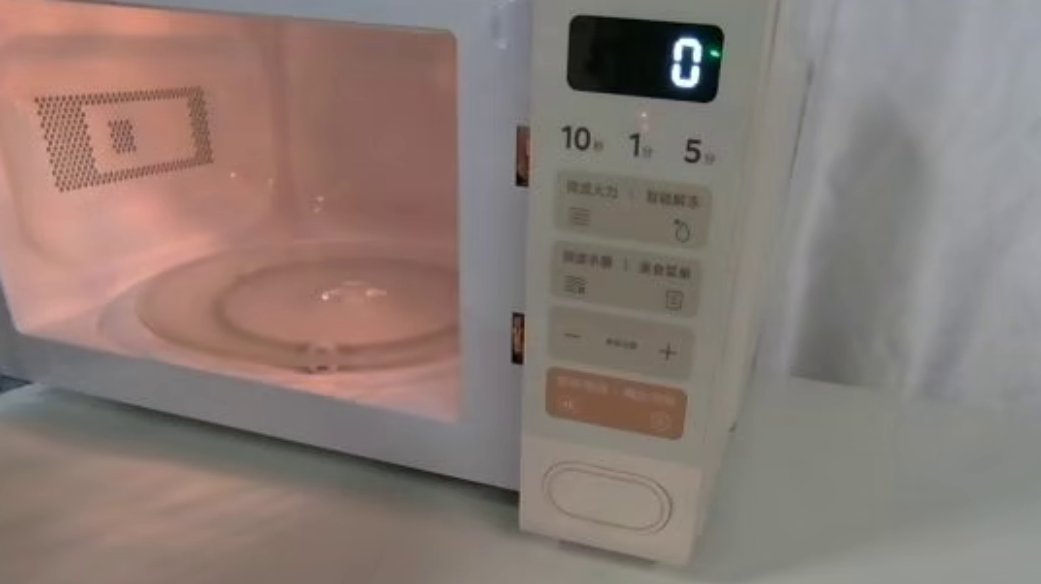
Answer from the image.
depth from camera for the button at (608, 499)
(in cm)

About 33.6 centimetres

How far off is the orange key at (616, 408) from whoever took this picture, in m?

About 0.315 metres

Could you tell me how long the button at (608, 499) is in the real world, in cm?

About 5.7 centimetres

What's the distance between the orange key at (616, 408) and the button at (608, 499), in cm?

About 4.6 centimetres

